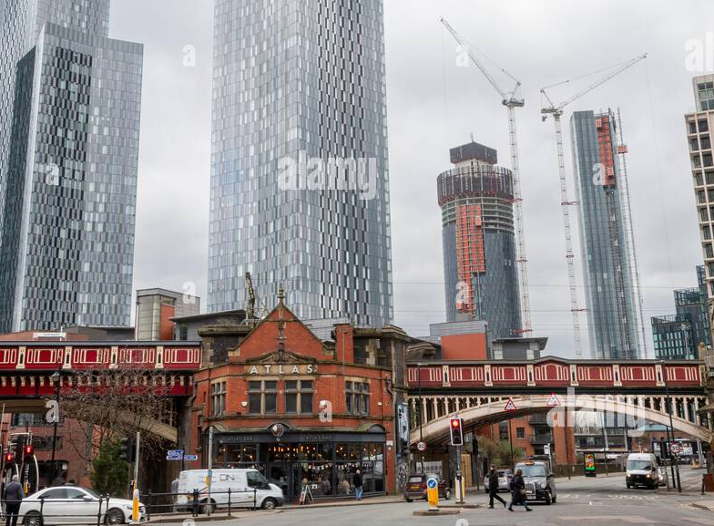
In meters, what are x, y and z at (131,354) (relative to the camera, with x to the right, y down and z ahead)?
(-15.37, 6.17, 51.95)

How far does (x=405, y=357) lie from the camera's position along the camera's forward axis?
59857 mm

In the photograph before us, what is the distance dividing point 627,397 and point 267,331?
27840 mm

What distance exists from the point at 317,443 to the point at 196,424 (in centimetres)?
925

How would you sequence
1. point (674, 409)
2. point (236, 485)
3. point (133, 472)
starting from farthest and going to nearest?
point (674, 409) > point (133, 472) > point (236, 485)

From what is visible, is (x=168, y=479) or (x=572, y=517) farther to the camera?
(x=168, y=479)

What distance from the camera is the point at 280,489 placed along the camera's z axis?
43.6 m

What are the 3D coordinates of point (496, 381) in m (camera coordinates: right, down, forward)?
(10.32, 8.74, 57.95)

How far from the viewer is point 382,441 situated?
2026 inches

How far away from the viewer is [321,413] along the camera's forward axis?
48.2 metres

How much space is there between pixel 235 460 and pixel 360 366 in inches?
390

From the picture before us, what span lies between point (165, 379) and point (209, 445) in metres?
6.95

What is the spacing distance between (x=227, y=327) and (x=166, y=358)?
551 cm

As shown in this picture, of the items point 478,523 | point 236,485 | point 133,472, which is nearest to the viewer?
point 478,523

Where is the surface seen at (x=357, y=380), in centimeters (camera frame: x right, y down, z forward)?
(-2, 765, 5071)

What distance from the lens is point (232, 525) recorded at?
2625 cm

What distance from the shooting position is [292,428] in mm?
47247

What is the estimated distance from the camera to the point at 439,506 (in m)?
33.5

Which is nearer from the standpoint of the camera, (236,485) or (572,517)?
(572,517)

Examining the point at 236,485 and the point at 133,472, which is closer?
the point at 236,485

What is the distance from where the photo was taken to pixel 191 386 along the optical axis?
174 feet

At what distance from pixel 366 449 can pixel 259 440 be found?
7398 millimetres

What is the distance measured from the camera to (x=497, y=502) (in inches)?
1499
